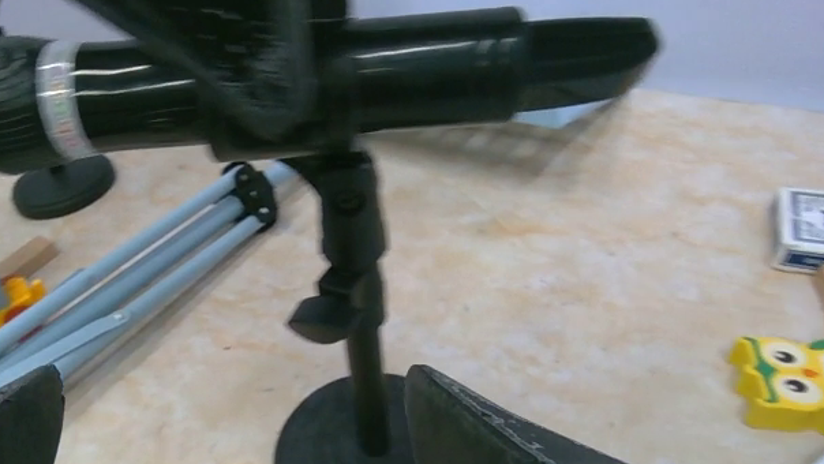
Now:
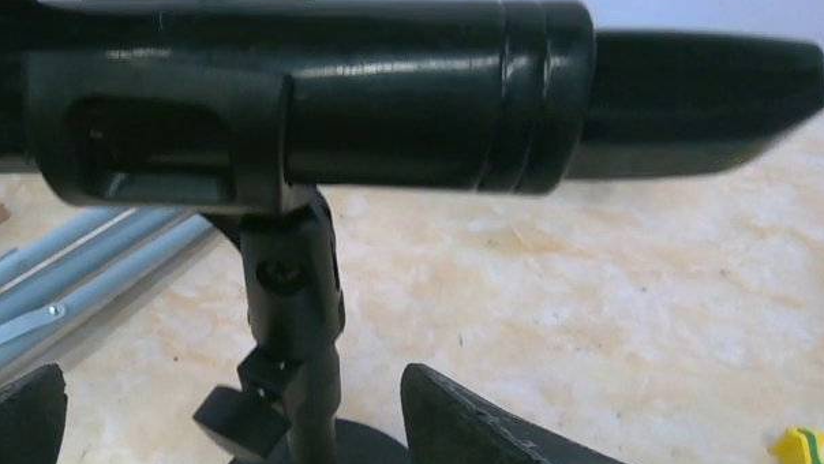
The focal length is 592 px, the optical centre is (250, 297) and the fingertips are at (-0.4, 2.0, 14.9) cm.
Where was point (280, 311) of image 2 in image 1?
[345, 231]
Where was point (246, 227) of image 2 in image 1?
[325, 168]
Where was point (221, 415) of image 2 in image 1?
[314, 313]
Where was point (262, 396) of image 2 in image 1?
[338, 297]
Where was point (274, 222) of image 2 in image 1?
[345, 160]
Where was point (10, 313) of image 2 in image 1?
[81, 322]
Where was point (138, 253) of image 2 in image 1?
[182, 267]
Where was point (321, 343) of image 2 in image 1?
[374, 258]
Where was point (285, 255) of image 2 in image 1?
[351, 187]
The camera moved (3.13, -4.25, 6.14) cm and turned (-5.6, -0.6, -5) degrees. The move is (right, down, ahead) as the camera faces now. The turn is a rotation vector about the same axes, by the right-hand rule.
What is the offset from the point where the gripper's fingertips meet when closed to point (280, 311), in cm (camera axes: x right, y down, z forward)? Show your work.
Match in image 1: (345, 231)
Lens distortion: small
With the camera's turn undone = (345, 231) rotated by (5.6, 0.6, 5) degrees = (361, 181)
Disparity in y = 181 − 311 = -130 px
Pixels from centre = 181 − 297 = -116 px
Depth = (focal length × move down − pixels from centre × move ahead) ÷ disparity = (592 × (-4.25) − (-116) × 6.14) ÷ (-130) = (-2516 − (-712.24)) ÷ (-130) = -1803.76 ÷ (-130) = 13.9 cm
Right of the camera = (x − centre x) × depth ÷ focal length = (280 − 250) × 13.9 ÷ 592 = 0.7 cm
Down from the camera = (y − centre y) × depth ÷ focal length = (311 − 297) × 13.9 ÷ 592 = 0.3 cm
From the fingertips = (right, down, depth) − fingertips = (0.7, 0.3, 13.9) − (-0.4, 2.0, 14.9) = (1.1, -1.7, -1.0) cm
If I closed now, would that point be between the fingertips? no
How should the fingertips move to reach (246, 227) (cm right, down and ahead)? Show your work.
Match in image 1: (325, 168)
Lens distortion: small
With the camera's turn undone = (325, 168) rotated by (5.6, 0.6, 5) degrees = (347, 113)
Disparity in y = 113 − 227 = -114 px
Pixels from centre = 113 − 297 = -184 px
Depth = (focal length × move down − pixels from centre × move ahead) ÷ disparity = (592 × (-4.25) − (-184) × 6.14) ÷ (-114) = (-2516 − (-1129.76)) ÷ (-114) = -1386.24 ÷ (-114) = 12.2 cm
Right of the camera = (x − centre x) × depth ÷ focal length = (246 − 250) × 12.2 ÷ 592 = -0.1 cm
Down from the camera = (y − centre y) × depth ÷ focal length = (227 − 297) × 12.2 ÷ 592 = -1.4 cm
From the fingertips = (right, down, depth) − fingertips = (-0.1, -1.4, 12.2) − (-0.4, 2.0, 14.9) = (0.3, -3.4, -2.7) cm
If I closed now, would that point be between the fingertips? no
